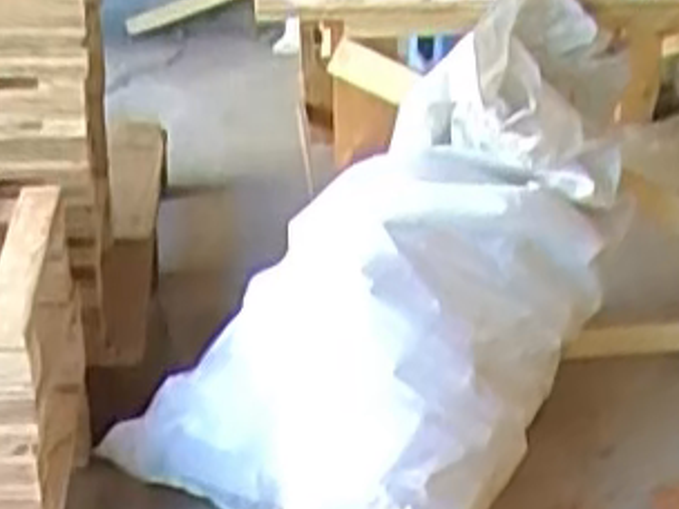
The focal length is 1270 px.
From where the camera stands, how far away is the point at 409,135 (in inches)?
77.60

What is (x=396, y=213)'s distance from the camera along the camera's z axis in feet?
5.57

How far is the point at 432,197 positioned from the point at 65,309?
0.50 m

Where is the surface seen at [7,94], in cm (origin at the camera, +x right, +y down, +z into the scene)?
(-41.3, -19.8, 161.1)

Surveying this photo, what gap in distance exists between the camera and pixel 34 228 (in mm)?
1532

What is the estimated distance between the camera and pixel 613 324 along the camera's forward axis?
1939 mm

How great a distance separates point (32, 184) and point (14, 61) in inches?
8.30

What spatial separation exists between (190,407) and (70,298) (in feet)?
0.77

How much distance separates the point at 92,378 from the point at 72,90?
0.50 meters

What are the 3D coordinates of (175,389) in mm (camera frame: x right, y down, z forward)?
(-213, 176, 1657)

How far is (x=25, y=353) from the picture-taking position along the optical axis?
1.29 m

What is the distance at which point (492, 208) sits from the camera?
168.4cm

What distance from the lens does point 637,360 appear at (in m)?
1.99

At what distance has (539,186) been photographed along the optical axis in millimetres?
1776

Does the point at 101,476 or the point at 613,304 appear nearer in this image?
the point at 101,476

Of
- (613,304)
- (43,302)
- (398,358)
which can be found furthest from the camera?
(613,304)

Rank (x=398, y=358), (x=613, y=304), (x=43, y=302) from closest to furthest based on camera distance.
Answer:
(x=398, y=358)
(x=43, y=302)
(x=613, y=304)

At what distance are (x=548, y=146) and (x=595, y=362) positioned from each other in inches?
16.81

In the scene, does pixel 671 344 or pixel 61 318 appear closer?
pixel 61 318

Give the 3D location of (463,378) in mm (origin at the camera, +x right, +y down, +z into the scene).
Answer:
(148, 148, 1506)

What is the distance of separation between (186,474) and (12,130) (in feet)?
1.68

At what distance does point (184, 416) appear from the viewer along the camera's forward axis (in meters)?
1.60
